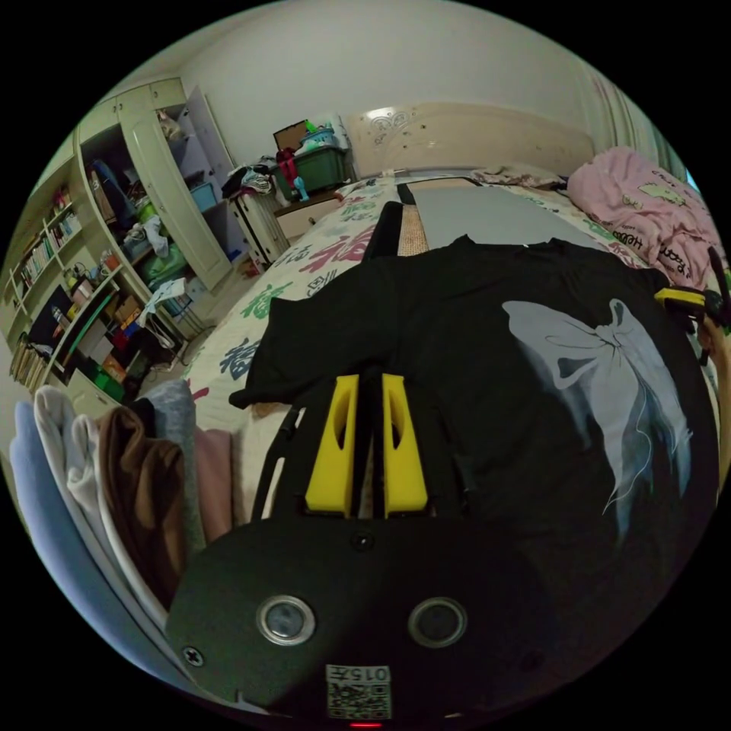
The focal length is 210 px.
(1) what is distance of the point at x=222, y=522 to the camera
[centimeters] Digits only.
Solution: 13.0
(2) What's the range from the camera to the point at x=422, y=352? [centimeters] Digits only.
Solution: 18.4
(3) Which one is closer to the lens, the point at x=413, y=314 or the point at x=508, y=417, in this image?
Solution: point at x=508, y=417
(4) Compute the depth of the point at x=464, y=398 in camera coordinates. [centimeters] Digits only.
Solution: 15.2
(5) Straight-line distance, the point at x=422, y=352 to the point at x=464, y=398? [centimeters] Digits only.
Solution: 5.5
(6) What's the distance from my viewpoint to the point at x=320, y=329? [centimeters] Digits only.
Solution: 23.5
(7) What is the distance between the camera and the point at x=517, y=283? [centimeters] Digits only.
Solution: 21.1
